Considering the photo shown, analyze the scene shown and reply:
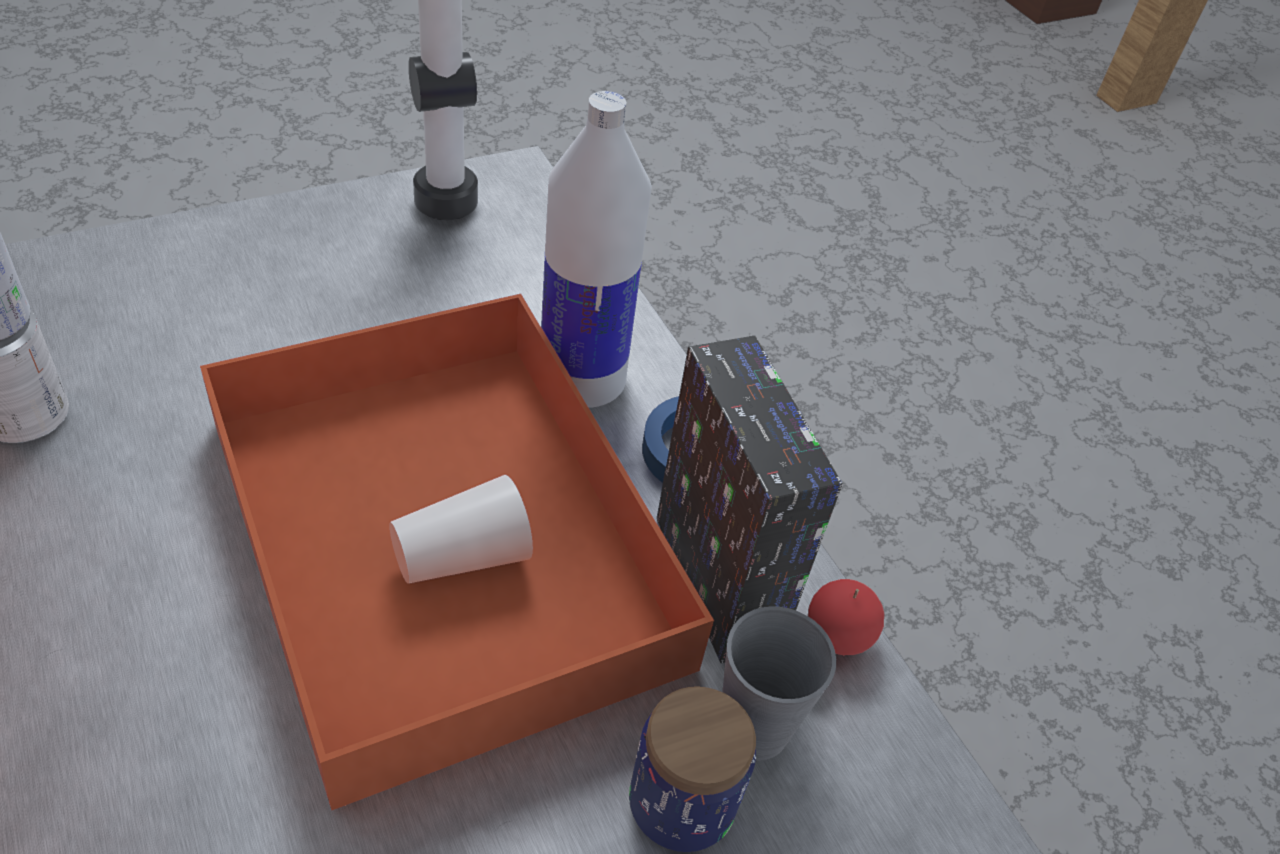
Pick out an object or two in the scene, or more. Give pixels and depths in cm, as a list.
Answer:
- jar [692,768]: 73.5 cm
- cup [464,533]: 89.5 cm

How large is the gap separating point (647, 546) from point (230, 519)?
1.182 ft

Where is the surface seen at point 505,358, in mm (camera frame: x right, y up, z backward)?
(-135, 69, -1123)

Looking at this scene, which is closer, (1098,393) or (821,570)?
(821,570)

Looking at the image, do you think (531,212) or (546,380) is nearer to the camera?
(546,380)

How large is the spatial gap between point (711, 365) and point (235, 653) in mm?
434

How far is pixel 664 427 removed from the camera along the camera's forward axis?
1070 millimetres

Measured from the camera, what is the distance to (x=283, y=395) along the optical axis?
1036mm

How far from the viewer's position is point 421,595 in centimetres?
92.4

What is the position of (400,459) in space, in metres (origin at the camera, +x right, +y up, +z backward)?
(-0.219, -0.030, -1.020)

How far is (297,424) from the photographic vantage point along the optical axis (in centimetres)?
103.6

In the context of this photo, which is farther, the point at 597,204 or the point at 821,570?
the point at 821,570

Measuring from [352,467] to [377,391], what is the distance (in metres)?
0.097

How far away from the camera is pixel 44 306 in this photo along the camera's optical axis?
1.110 m

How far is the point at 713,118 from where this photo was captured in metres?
2.742

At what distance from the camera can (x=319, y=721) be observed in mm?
840

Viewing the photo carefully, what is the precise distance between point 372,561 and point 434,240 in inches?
17.29

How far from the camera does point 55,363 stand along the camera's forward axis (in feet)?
3.479
